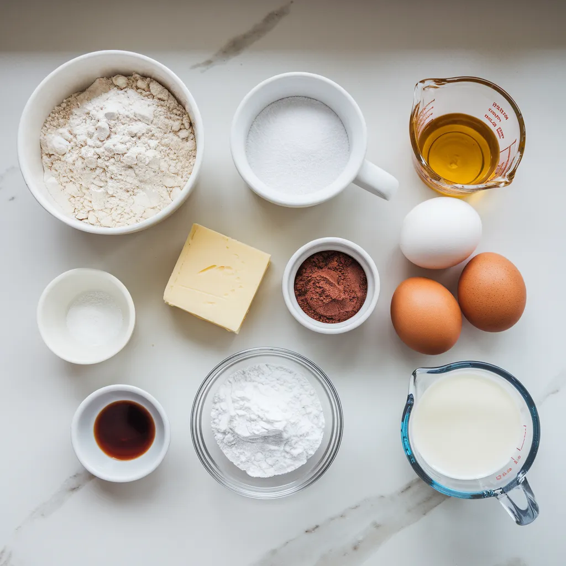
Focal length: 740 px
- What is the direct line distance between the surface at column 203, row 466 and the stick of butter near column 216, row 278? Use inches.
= 5.5
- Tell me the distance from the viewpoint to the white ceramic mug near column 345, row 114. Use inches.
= 20.1
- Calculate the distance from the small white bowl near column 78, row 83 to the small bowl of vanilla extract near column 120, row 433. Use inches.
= 10.0
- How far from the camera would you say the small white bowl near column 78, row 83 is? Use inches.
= 20.1
